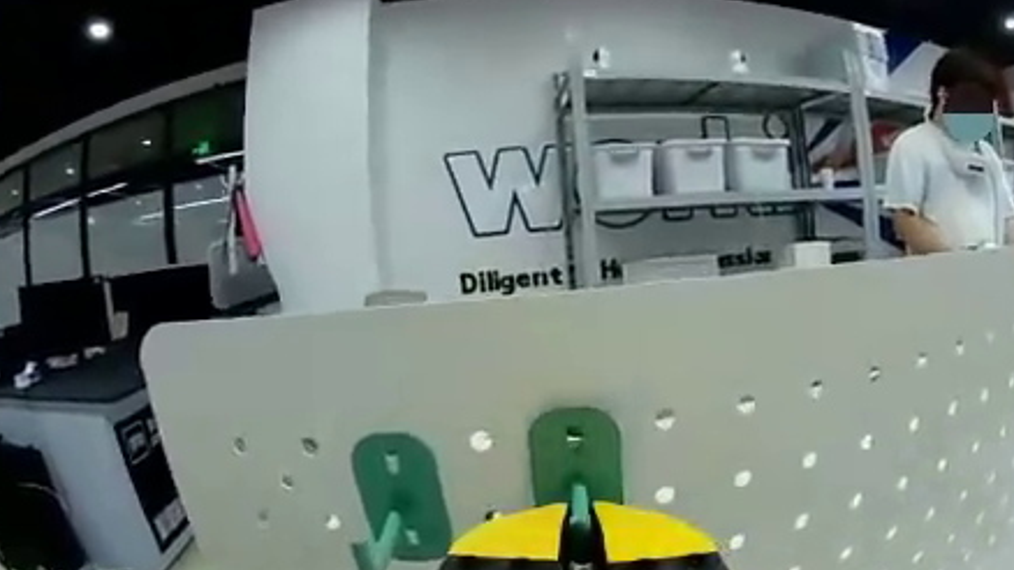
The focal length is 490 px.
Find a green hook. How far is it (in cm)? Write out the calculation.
Pixel: (575, 457)
Edges: (532, 465), (620, 460)
Size in pixels = √((620 − 532)² + (465 − 460)²) = 88 px
Actual size ≈ 2.4 cm
Depth = focal length × actual size ÷ size in pixels = 490 × 2.4 ÷ 88 = 13.4 cm
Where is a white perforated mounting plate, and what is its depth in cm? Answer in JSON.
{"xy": [906, 404], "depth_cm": 14.5}
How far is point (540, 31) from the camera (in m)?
2.496
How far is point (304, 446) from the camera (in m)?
0.120
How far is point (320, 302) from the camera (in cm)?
213.3
